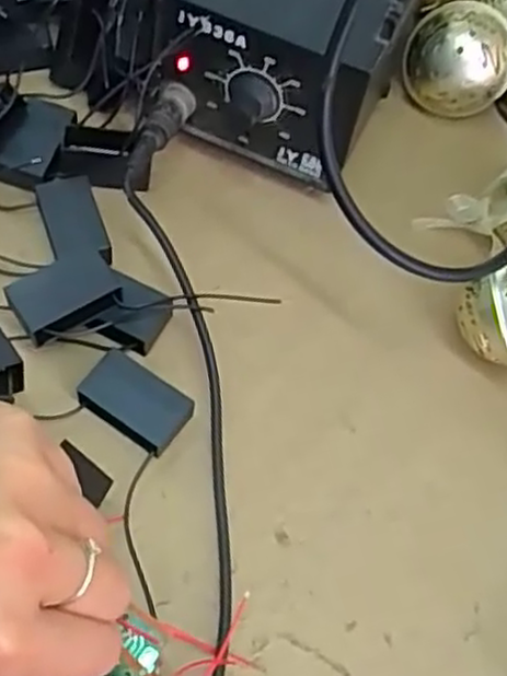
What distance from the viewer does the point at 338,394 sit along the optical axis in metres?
0.395

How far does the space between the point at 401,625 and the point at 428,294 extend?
0.562 ft

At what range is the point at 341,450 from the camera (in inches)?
15.00

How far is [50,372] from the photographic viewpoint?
376 mm

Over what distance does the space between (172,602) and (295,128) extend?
0.243 m

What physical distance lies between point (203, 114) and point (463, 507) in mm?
242

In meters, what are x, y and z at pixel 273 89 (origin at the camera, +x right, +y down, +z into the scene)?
(0.009, -0.124, 0.398)

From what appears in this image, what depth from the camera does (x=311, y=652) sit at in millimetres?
336

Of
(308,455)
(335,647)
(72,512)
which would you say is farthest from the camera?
(308,455)

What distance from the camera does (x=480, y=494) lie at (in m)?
0.377

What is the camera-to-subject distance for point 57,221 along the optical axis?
392 mm

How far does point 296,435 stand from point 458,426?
0.081 metres

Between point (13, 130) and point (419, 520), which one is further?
point (13, 130)

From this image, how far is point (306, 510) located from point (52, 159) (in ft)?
0.738

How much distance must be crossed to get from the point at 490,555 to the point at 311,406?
10.6 cm

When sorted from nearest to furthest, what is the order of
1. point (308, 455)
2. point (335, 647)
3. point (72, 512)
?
point (72, 512), point (335, 647), point (308, 455)

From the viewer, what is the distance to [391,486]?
376 mm

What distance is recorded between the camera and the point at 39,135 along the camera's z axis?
0.422 meters

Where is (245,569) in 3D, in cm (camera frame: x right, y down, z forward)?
(-0.4, 10.3, 34.6)

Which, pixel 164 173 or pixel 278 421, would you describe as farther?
pixel 164 173

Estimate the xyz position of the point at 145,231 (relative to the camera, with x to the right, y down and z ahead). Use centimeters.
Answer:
(-5.9, -5.7, 42.1)

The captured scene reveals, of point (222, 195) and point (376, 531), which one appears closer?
point (376, 531)

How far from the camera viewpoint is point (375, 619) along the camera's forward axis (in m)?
0.346
